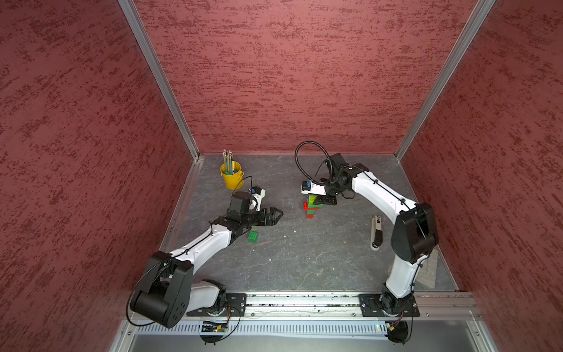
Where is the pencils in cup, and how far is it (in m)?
(228, 161), 1.008 m
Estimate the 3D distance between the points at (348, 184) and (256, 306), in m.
0.547
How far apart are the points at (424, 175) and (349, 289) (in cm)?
66.6
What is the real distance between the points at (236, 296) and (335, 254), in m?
0.413
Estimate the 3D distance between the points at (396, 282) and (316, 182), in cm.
38.7
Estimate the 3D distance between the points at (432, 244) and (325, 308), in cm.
45.0
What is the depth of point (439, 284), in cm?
80.8
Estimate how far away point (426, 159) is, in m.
1.032
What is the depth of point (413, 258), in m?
0.499
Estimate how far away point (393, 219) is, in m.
0.535
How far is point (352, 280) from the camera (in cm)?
81.6
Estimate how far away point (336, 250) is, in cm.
88.7
